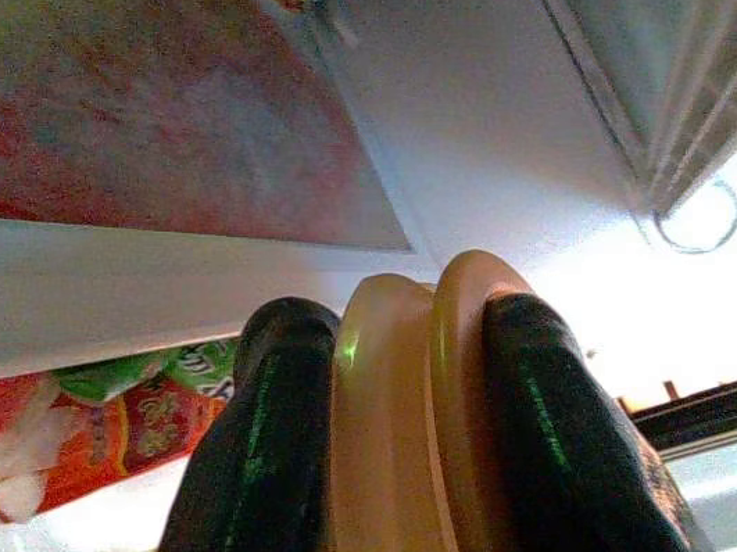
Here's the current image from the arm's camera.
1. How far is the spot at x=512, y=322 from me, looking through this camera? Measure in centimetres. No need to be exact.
8 centimetres from the camera.
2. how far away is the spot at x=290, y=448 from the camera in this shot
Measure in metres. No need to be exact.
Approximately 0.06 metres.
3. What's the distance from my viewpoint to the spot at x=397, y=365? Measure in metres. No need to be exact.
Looks like 0.08 metres.
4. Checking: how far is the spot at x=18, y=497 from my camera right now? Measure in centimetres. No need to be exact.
Its depth is about 27 centimetres.
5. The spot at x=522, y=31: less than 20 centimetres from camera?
no
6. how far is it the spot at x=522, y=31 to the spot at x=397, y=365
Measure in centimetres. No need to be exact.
Estimated: 37 centimetres.
